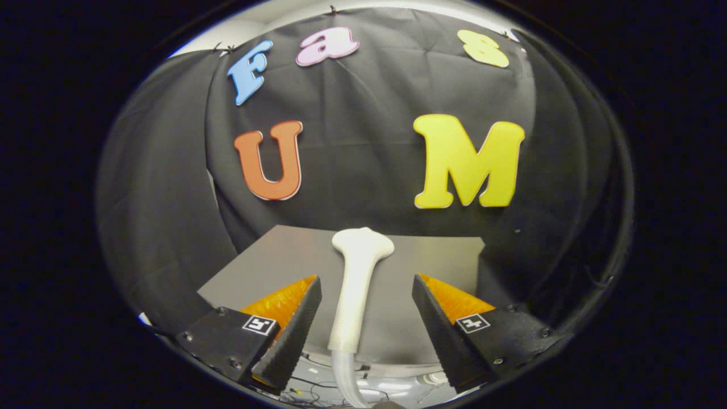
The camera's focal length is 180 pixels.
- How far would I have to move to get from the spot at (x=447, y=304) to the spot at pixel (x=431, y=258) in a straight line? Roughly is fine.
- 0.24 m
- Estimate depth: the spot at pixel (x=356, y=284). Roughly is fine.
- 0.22 m
- What is the direct line distance between the spot at pixel (x=356, y=284) and the spot at (x=316, y=118)? Roughly is fine.
- 0.48 m
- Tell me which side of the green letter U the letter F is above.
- The U is orange-red, not green; the F is above its left side.
- Which one is closer up, the spot at (x=426, y=316) or the spot at pixel (x=431, y=258)?
- the spot at (x=426, y=316)
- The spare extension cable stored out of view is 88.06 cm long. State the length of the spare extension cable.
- The spare extension cable is 88.06 cm long.
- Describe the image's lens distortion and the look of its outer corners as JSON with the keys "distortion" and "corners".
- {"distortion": "strong fisheye", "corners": "black"}
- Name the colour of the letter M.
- Yellow
